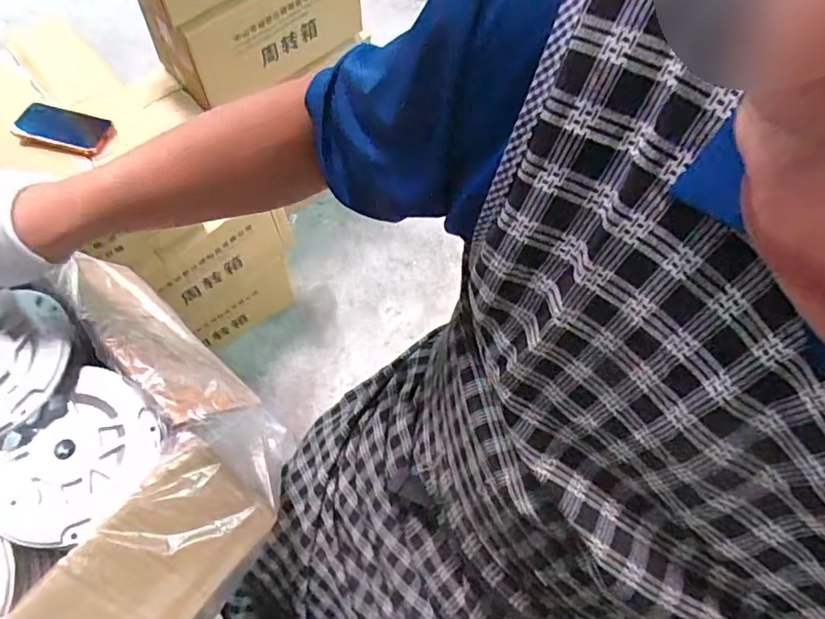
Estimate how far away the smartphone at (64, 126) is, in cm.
86.7
